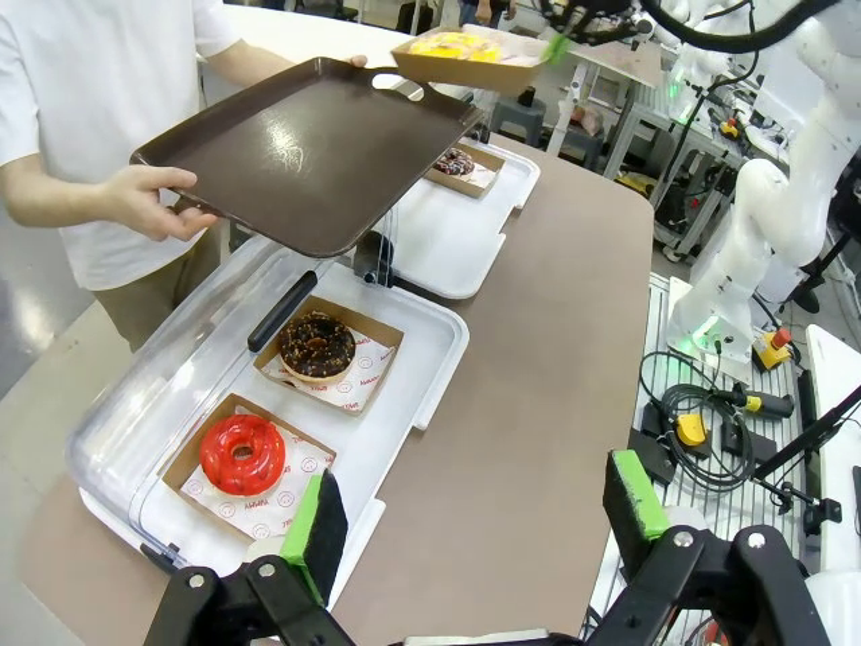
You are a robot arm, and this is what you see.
Operator: Estimate the distance that separates the red glazed donut located at (244, 454) and the chocolate donut located at (318, 346). Report lengths in meters. No need to be exact.
Robot: Approximately 0.16m.
Operator: Before I do anything, I need to know how wide the chocolate donut located at (318, 346) is. Report lengths in meters. No need to be exact.
Robot: Approximately 0.09m.
Operator: What depth does the camera see the brown cardboard box located at (491, 162) at? Report lengths in meters. No need to be exact.
Robot: Approximately 0.94m.
Operator: Estimate the distance from the camera to the red glazed donut located at (244, 454). Report lengths in meters. No need to be exact.
Robot: Approximately 0.48m.
